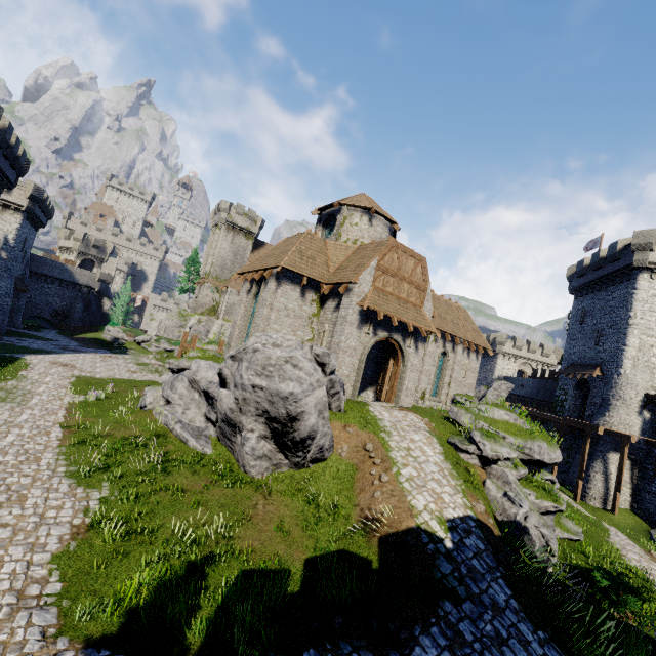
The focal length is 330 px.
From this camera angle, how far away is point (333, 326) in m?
18.2

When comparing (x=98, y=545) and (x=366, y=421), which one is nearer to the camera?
(x=98, y=545)

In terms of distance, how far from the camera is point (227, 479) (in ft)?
41.1

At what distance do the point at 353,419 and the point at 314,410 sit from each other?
11.3 ft

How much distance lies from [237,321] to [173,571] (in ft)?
48.6

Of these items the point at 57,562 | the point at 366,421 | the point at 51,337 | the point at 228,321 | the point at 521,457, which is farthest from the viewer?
the point at 228,321

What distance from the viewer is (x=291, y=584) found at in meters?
8.43

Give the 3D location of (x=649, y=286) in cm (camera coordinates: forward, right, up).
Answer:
(2759, 2703, 349)

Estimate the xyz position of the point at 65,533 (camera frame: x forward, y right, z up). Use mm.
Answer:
(8430, -6757, -5282)

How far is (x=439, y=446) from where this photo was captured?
577 inches

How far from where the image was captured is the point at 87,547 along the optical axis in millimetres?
8242

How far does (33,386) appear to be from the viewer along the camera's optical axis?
1947cm

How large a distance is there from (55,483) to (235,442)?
574 cm

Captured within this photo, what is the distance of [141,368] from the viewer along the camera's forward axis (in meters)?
33.7

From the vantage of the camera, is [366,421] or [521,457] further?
[521,457]

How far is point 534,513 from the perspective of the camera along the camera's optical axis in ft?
41.3

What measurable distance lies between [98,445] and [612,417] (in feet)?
116

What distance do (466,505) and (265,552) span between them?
269 inches

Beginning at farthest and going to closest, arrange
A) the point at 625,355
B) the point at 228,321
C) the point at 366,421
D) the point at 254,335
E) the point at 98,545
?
the point at 228,321 > the point at 625,355 > the point at 366,421 > the point at 254,335 > the point at 98,545

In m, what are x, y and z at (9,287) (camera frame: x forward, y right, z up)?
(37.00, -35.90, 4.57)

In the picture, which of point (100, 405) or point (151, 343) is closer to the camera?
point (100, 405)

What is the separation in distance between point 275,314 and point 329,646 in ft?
44.7

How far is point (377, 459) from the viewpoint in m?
12.4
